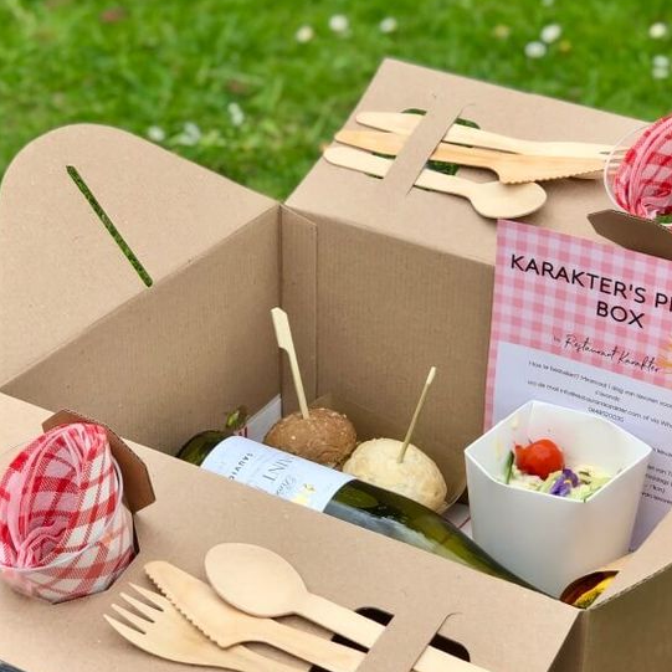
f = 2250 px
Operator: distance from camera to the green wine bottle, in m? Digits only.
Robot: 1.049
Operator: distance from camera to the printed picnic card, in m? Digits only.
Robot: 1.071
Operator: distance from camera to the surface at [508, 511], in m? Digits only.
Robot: 1.027
